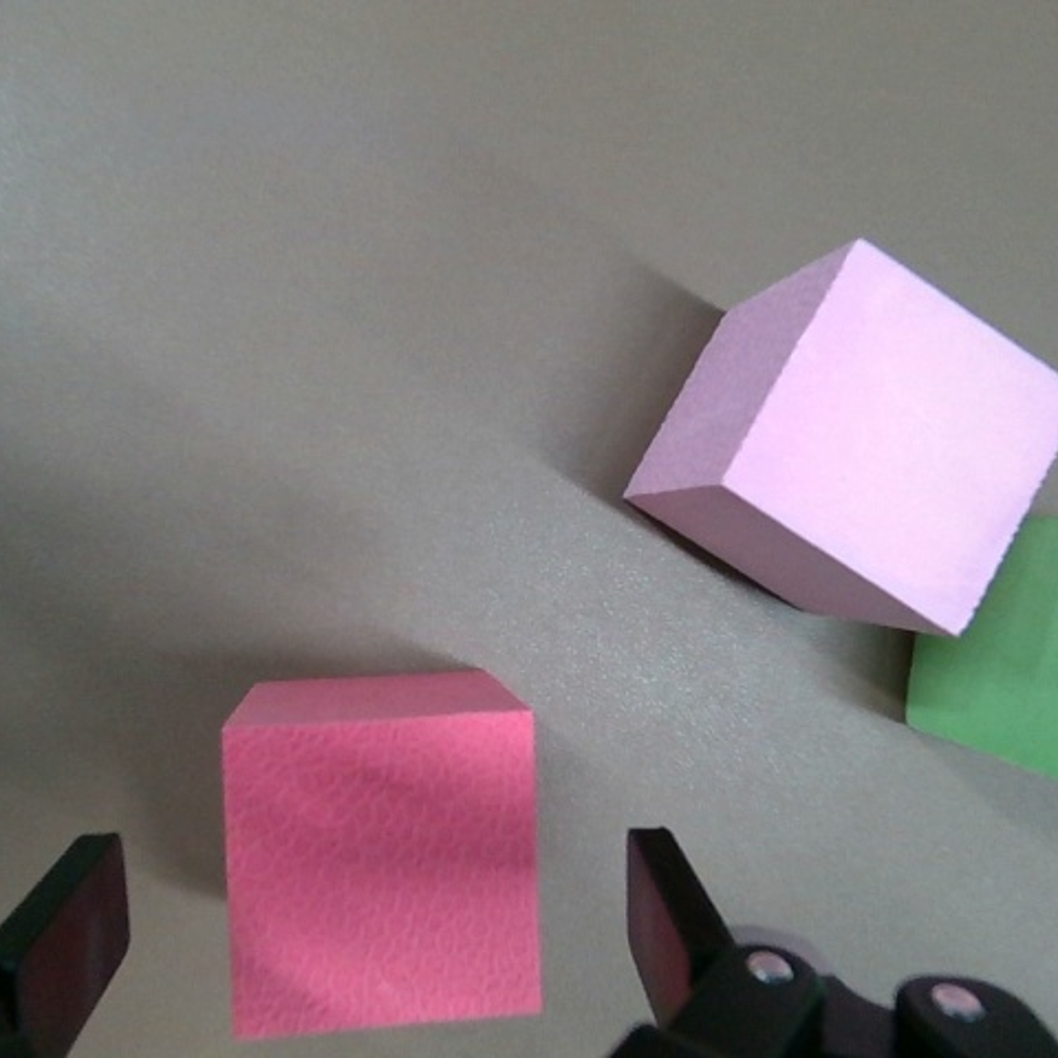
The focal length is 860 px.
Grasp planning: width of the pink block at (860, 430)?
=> approx. 8.2cm
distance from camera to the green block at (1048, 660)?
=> approx. 19.1cm
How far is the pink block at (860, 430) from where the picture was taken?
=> approx. 17.3cm
